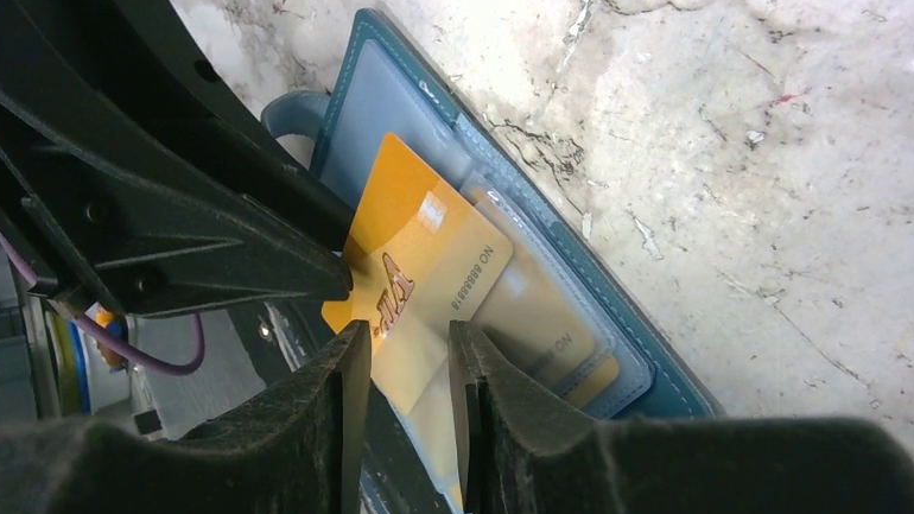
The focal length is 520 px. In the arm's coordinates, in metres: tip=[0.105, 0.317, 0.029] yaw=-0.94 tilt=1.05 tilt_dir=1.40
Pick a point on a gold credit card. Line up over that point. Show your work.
Gold credit card: at (426, 252)
Going straight down, the gripper lands at: (441, 322)
Error right in the picture ≈ -0.004 m
Error up in the picture ≈ 0.022 m
Picture right, in the arm's axes = (cos(yaw), sin(yaw)) = (cos(-0.94), sin(-0.94)) = (0.590, -0.808)
Picture up, in the arm's axes = (-sin(yaw), cos(yaw)) = (0.808, 0.590)
Move = error right × picture right + error up × picture up = -0.004 × (0.590, -0.808) + 0.022 × (0.808, 0.590) = (0.015, 0.016) m
New position = tip + move = (0.105, 0.317) + (0.015, 0.016) = (0.120, 0.333) m
Distance to move = √(0.015² + 0.016²) = 0.022 m
Lined up before the move (within 0.02 m)? 0.022 ≥ 0.02, so no
